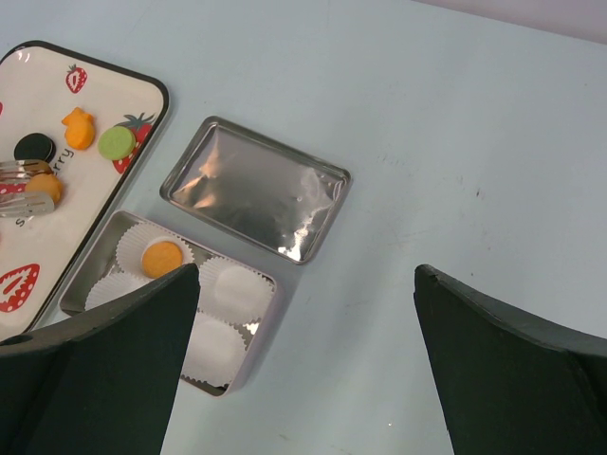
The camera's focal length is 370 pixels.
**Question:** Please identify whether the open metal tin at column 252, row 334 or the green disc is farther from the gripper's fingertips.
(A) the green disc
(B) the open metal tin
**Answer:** A

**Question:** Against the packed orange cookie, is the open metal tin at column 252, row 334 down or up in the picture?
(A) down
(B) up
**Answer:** A

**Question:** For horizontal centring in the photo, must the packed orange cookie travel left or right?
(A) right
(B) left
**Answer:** A

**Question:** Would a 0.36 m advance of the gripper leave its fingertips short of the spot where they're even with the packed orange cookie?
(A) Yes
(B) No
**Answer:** B

